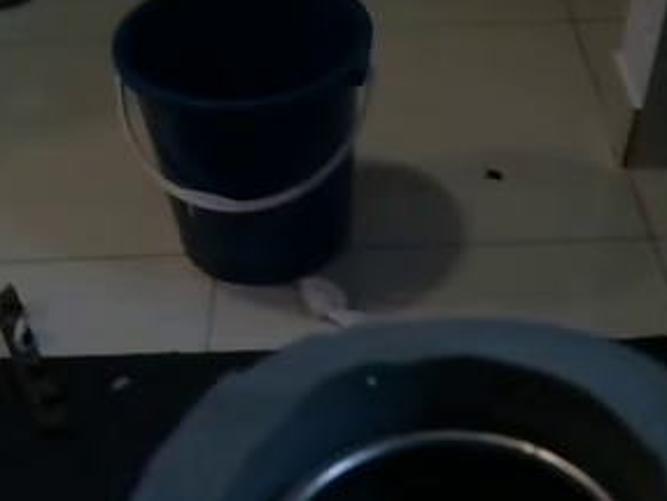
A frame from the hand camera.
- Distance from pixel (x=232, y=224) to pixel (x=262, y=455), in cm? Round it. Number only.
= 94
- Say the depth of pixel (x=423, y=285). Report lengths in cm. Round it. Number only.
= 108
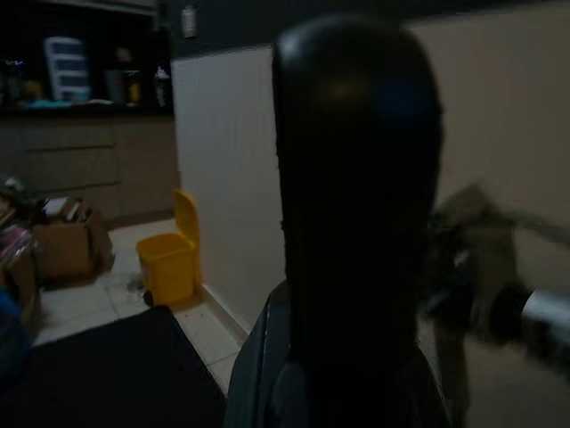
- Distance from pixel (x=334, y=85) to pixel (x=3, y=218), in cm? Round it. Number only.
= 160
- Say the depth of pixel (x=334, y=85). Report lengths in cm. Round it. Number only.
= 5
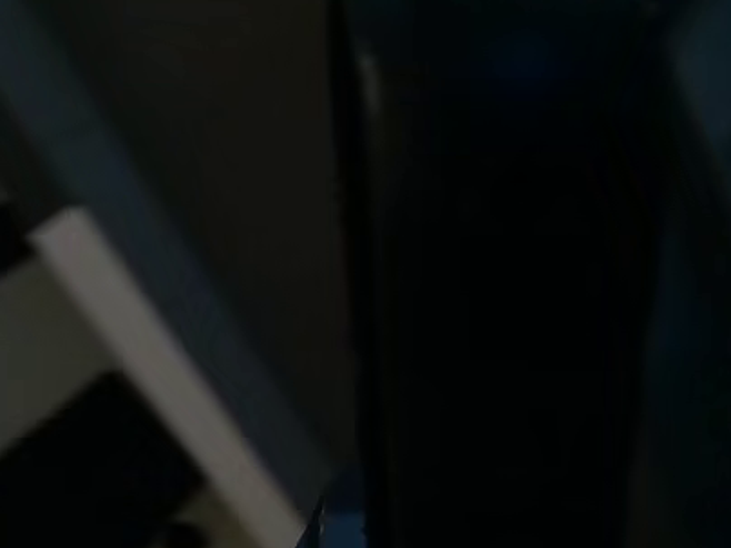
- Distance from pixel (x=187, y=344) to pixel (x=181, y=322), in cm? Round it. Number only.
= 3
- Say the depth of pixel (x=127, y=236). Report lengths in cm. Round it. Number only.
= 101
